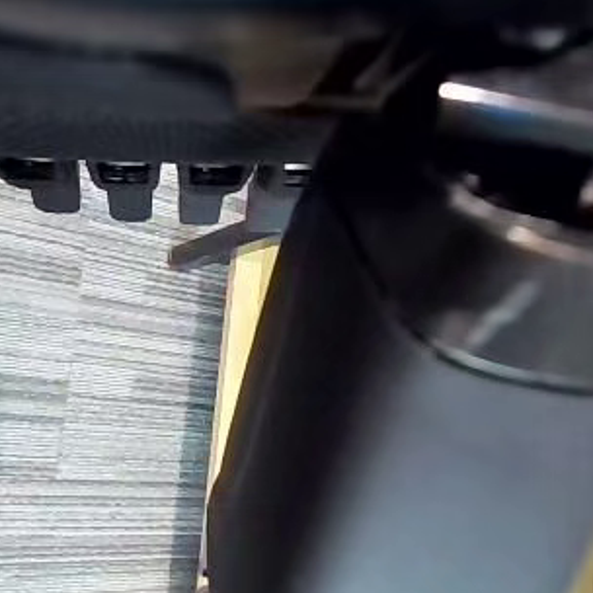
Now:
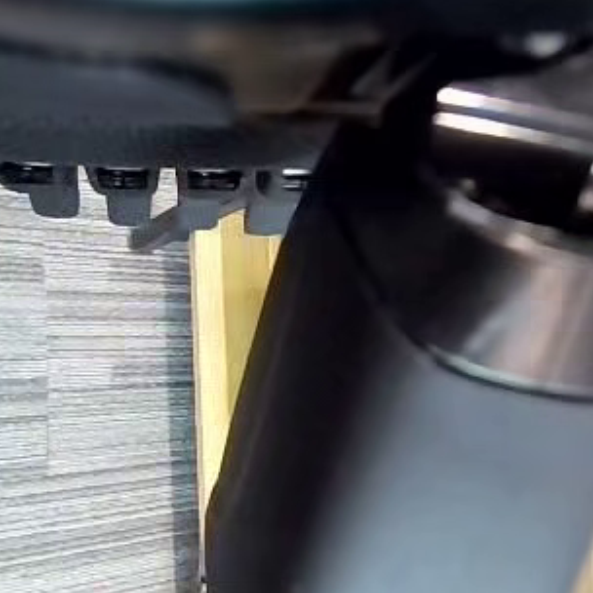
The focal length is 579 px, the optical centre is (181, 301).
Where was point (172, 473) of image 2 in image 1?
[179, 494]
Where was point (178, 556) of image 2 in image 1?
[173, 580]
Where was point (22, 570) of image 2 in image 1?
[16, 570]
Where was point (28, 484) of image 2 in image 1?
[34, 485]
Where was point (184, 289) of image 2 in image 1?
[217, 312]
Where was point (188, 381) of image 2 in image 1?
[208, 404]
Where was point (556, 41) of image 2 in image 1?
on the gripper
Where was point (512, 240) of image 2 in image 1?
on the gripper
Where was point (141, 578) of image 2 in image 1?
out of view
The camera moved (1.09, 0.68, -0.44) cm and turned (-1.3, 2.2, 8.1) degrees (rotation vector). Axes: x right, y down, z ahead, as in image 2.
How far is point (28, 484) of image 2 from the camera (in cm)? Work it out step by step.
In image 1: (34, 485)
Lens distortion: small
Corrected for the turn = (34, 485) rotated by (1.3, -2.2, -8.1) degrees = (38, 493)
Parallax in x = 38 - 28 = 10 px
Pixels from centre = 38 - 181 = -143 px
Depth = (focal length × move right - pixels from centre × move ahead) / parallax = (579 × 1.09 - (-143) × (-0.44)) / 10 = (631.11 - 62.92) / 10 = 568.19 / 10 = 56.8 cm
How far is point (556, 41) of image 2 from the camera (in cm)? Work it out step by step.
In image 1: it moves with the camera, so can't triangulate
Depth ≈ 4.5 cm
